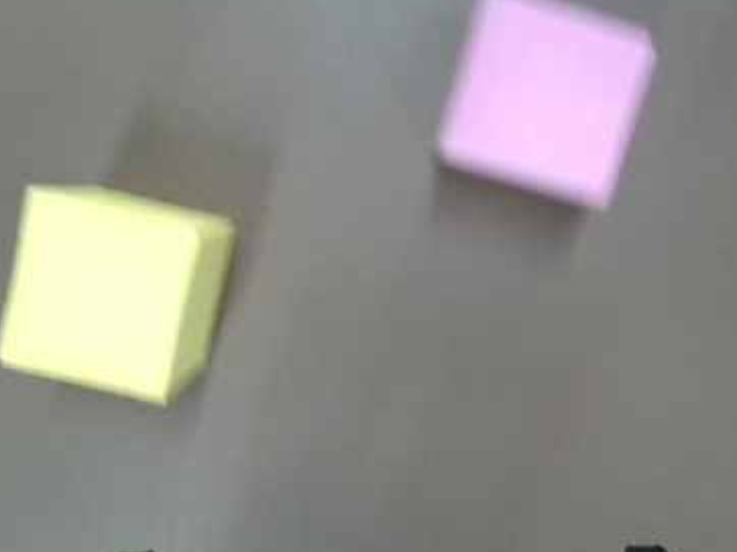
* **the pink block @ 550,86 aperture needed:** 0.06 m
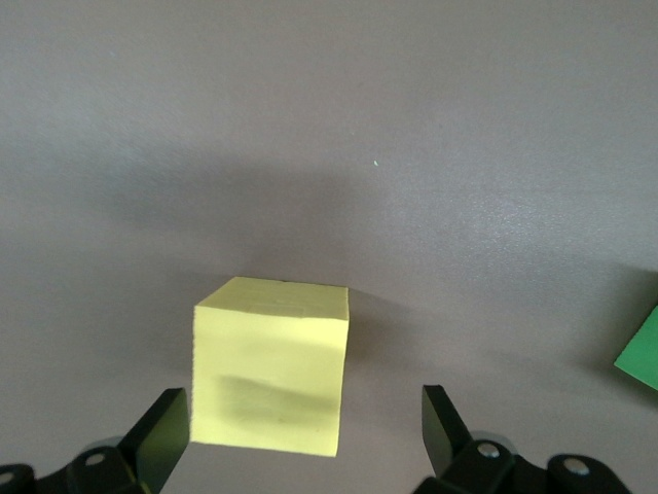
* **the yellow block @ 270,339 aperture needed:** 0.06 m
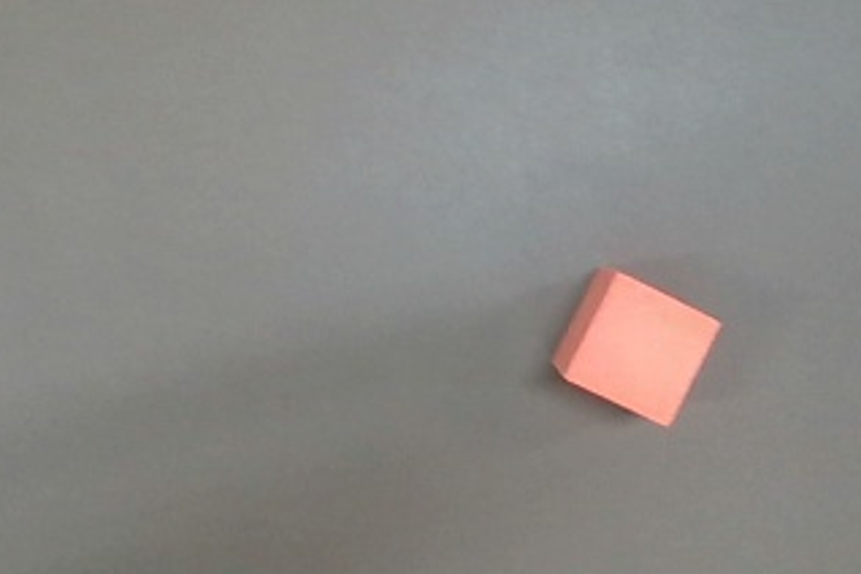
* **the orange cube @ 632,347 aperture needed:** 0.07 m
